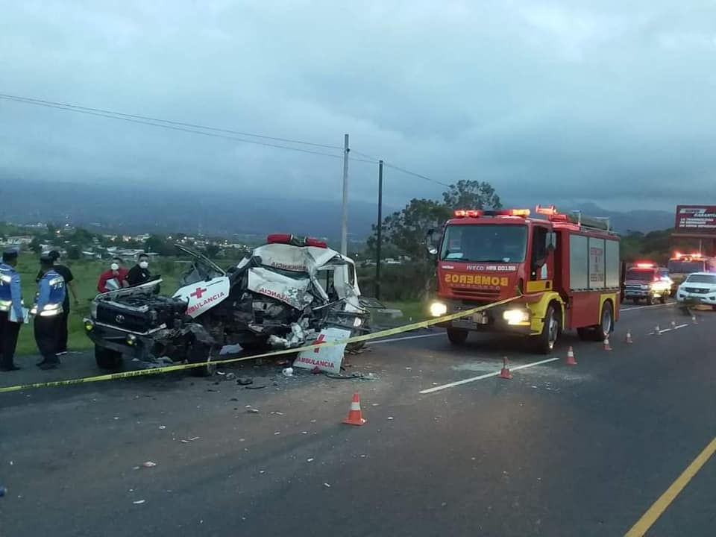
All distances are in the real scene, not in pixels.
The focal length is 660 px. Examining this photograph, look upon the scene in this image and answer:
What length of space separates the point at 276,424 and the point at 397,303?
19167 mm

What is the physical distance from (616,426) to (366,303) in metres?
5.88

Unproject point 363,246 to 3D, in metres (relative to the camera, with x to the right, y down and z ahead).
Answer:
(0.27, -1.05, 31.56)

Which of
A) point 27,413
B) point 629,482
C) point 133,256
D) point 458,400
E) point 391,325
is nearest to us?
point 629,482

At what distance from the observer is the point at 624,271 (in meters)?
18.4

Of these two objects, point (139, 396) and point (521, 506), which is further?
point (139, 396)

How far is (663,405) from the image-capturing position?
8719mm

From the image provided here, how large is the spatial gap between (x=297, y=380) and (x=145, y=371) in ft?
7.54

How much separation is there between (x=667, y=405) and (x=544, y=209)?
6.72 metres

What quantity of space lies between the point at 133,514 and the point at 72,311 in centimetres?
1202

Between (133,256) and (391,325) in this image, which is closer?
(133,256)

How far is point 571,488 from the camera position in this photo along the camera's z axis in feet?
17.6

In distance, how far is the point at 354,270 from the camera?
12.3 metres

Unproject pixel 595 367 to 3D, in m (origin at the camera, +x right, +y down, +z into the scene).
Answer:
(4.21, 1.75, 11.70)

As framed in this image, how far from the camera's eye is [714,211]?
38688mm

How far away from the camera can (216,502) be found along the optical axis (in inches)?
190

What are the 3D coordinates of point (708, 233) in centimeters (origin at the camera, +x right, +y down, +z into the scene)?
(2068, -205, 3903)

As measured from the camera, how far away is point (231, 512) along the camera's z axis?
466 cm

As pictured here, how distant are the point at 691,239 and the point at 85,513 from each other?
150 feet

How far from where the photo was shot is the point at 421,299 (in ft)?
94.5

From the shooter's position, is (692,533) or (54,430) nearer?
(692,533)

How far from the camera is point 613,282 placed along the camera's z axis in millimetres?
16562

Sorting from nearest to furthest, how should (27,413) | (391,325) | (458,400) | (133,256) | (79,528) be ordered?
(79,528) → (27,413) → (458,400) → (133,256) → (391,325)
